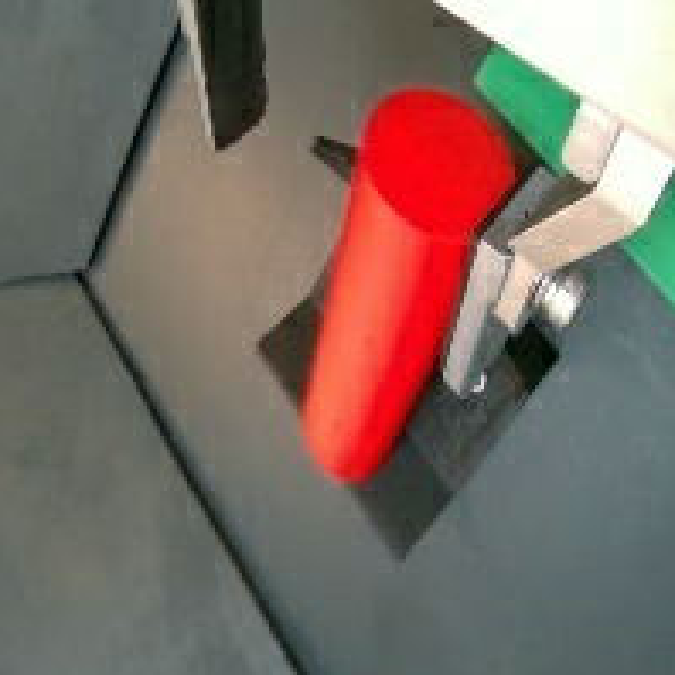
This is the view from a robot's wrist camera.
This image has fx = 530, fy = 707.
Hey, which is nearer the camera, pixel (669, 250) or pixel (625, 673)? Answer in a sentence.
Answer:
Pixel (669, 250) is closest.
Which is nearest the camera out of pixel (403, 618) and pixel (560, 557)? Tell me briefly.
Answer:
Pixel (560, 557), I think.
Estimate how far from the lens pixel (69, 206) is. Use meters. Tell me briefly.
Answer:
Looks like 0.404 m.
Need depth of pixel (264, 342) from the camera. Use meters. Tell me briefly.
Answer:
Approximately 0.307 m.
